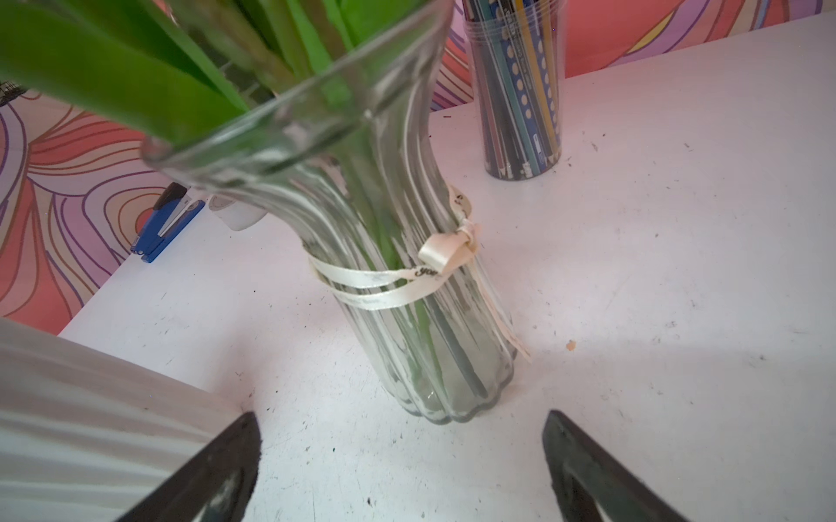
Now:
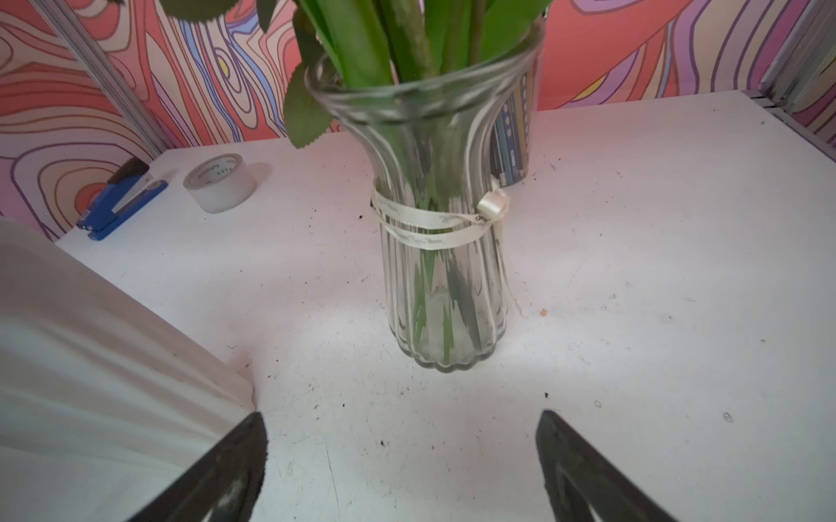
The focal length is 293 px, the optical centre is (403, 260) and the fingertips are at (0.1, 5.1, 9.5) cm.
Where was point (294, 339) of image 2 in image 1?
[294, 367]
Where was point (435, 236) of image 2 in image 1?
[370, 296]
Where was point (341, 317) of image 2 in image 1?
[340, 344]
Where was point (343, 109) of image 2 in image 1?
[198, 175]
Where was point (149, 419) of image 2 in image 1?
[123, 478]
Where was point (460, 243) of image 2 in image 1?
[411, 299]
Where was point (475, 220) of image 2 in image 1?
[415, 276]
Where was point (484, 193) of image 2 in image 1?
[431, 234]
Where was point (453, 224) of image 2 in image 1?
[387, 282]
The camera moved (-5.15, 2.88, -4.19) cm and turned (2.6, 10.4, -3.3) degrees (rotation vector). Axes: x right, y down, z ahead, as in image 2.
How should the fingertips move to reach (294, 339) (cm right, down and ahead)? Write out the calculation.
Same point in image 1: (294, 367)
Lens distortion: small
Without the rotation = (294, 367) rotated by (-2.6, -10.4, 3.3) degrees = (218, 384)
Parallax in x = 218 - 294 = -76 px
Pixels from centre = 218 - 403 = -185 px
Depth = (focal length * move right - pixels from centre * move ahead) / parallax = (293 * (-5.15) - (-185) * (-4.19)) / (-76) = (-1508.95 - 775.15) / (-76) = -2284.1 / (-76) = 30.1 cm
Right of the camera: about -11.2 cm
Down from the camera: about 7.5 cm
From the fingertips = (right, down, depth) - fingertips = (-11.2, 7.5, 30.1) - (0.1, 5.1, 9.5) = (-11.3, 2.4, 20.6) cm
Would the fingertips close on that exact spot? no
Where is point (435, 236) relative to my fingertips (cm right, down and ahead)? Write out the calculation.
Same point in image 1: (370, 296)
Lens distortion: small
Without the rotation = (370, 296) rotated by (-2.6, -10.4, 3.3) degrees = (311, 308)
Parallax in x = 311 - 435 = -124 px
Pixels from centre = 311 - 403 = -92 px
Depth = (focal length * move right - pixels from centre * move ahead) / parallax = (293 * (-5.15) - (-92) * (-4.19)) / (-124) = (-1508.95 - 385.48) / (-124) = -1894.43 / (-124) = 15.3 cm
Right of the camera = (x - centre x) * depth / focal length = (435 - 403) * 15.3 / 293 = 1.7 cm
Down from the camera = (y - centre y) * depth / focal length = (236 - 260) * 15.3 / 293 = -1.3 cm
From the fingertips = (right, down, depth) - fingertips = (1.7, -1.3, 15.3) - (0.1, 5.1, 9.5) = (1.6, -6.4, 5.8) cm
Would the fingertips close on that exact spot? no
